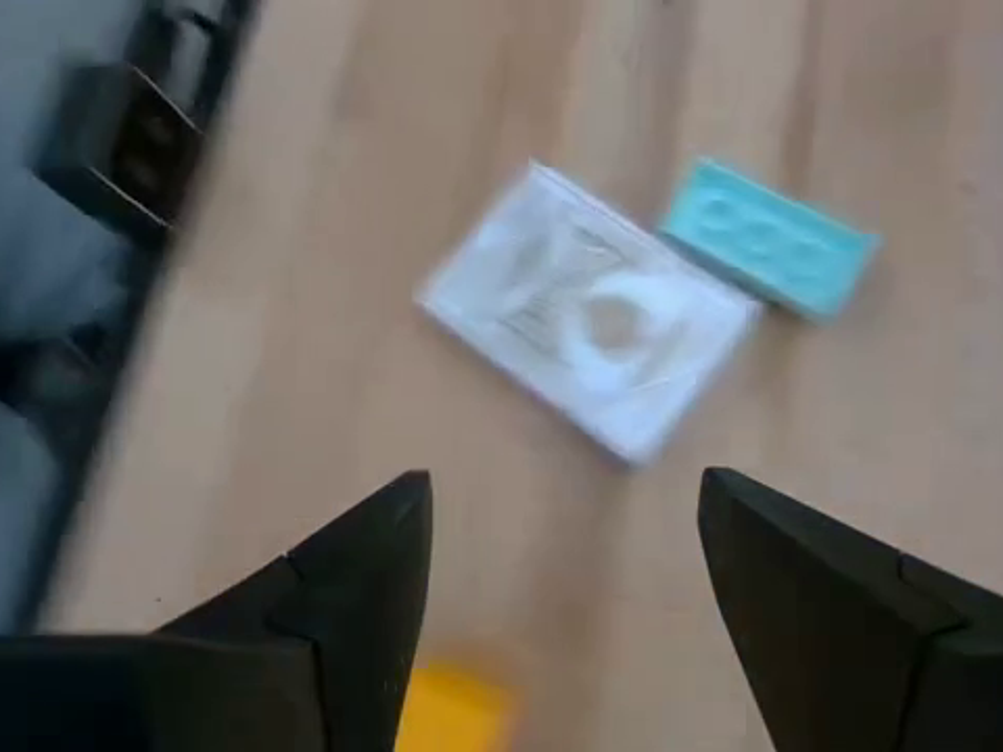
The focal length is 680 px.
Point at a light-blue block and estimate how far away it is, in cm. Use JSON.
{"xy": [767, 241], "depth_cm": 22.0}
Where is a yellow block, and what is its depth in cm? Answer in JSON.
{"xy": [456, 709], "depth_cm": 19.4}
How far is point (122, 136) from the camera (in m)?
0.221
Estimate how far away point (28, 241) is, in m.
0.268
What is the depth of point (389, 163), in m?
0.255
